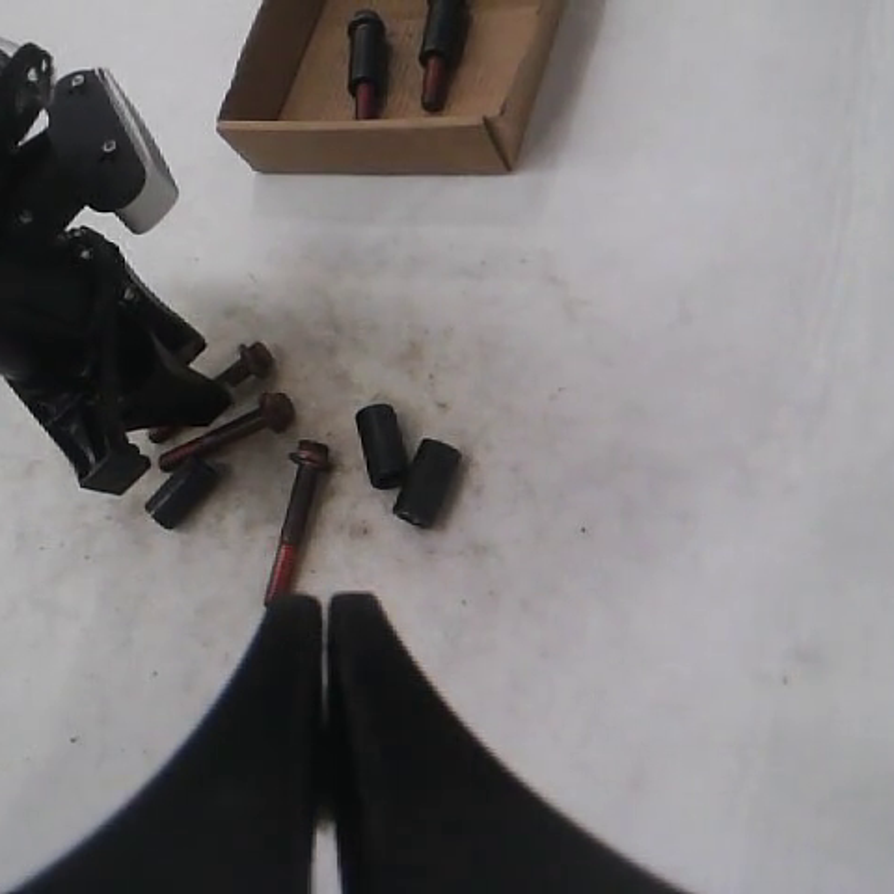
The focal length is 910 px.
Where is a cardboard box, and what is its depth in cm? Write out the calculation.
Location: (369, 136)
Edges: (230, 87), (539, 87)
Apparent size = 539 - 230 = 309 px
Physical size ≈ 16.3 cm
Distance = focal length × physical size / apparent size = 910 × 16.3 / 309 = 48.0 cm
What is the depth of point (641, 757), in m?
0.311
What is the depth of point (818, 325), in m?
0.344
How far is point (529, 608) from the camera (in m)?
0.347
